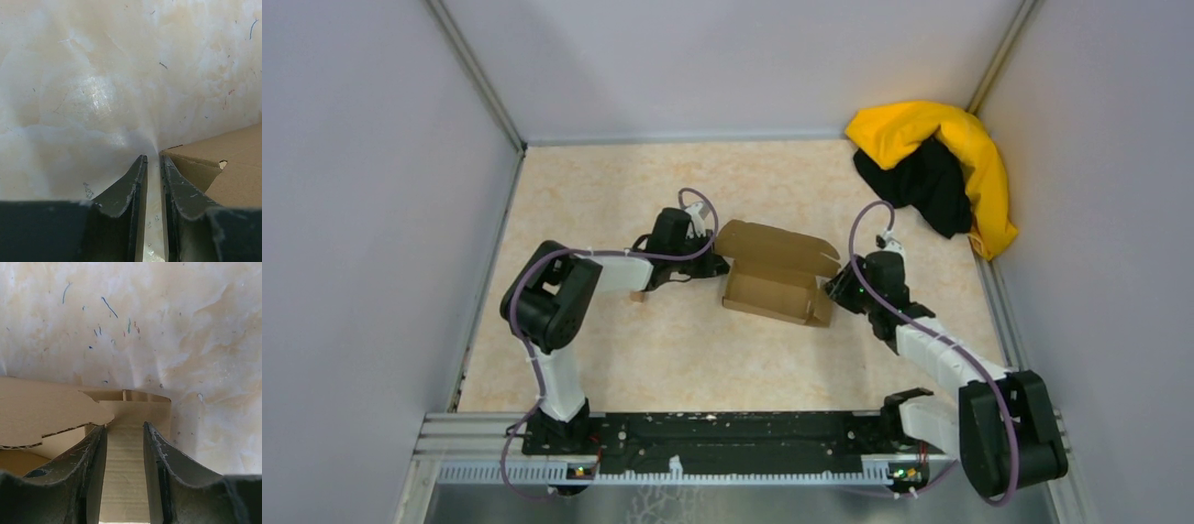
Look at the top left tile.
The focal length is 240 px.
<question>Is pixel x=129, y=114 at a shallower depth than pixel x=176, y=171? True or false?</question>
<answer>false</answer>
<question>Is pixel x=47, y=45 at a shallower depth than pixel x=177, y=61? True or false?</question>
<answer>true</answer>
<question>Is pixel x=15, y=16 at a shallower depth than pixel x=236, y=80? True or false?</question>
<answer>true</answer>
<question>Camera distance of pixel x=17, y=74? Report lengths in cm.</question>
<answer>11.4cm</answer>
<question>Please determine how far apart pixel x=17, y=74 and pixel x=15, y=16 are. Report lengths in cm.</question>
<answer>2.6cm</answer>
<question>Please determine how far apart pixel x=236, y=80 and pixel x=177, y=61 are. Report lengths in cm.</question>
<answer>6.5cm</answer>
<question>Roughly how far is pixel x=129, y=114 from pixel x=47, y=45 in the actual scene? Report lengths in cm.</question>
<answer>5.7cm</answer>
